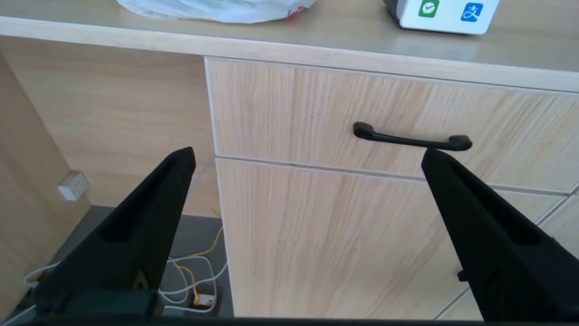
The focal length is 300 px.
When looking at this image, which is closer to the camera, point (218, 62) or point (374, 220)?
point (218, 62)

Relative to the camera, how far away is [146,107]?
2.904 feet

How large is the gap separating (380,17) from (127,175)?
1.04 meters

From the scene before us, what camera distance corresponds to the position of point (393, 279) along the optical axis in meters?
0.53

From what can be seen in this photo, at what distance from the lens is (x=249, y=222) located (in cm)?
44.7

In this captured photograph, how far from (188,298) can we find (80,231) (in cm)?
51.7

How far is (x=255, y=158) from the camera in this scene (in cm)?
35.7

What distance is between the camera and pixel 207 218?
1.20 metres

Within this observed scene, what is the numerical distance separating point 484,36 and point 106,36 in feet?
1.23

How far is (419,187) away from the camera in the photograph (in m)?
0.37

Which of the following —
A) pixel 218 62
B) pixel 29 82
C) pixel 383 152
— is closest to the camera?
pixel 218 62

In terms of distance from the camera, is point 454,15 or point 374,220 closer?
point 454,15

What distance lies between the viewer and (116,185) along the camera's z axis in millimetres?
1137

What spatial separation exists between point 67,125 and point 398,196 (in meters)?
1.04

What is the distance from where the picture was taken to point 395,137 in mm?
306

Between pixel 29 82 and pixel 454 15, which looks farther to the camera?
pixel 29 82

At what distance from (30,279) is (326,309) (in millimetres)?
999

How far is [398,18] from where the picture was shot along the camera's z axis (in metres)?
0.31

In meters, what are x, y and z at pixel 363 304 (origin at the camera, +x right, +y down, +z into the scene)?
(0.151, 0.265, 0.603)

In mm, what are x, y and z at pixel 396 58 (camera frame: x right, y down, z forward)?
(95, -99, 262)

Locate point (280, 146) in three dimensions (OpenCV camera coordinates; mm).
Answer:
(-8, -28, 342)

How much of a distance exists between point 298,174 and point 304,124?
2.91 inches

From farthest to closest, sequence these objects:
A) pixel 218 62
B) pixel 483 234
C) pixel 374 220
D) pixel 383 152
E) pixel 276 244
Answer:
pixel 276 244, pixel 374 220, pixel 383 152, pixel 218 62, pixel 483 234
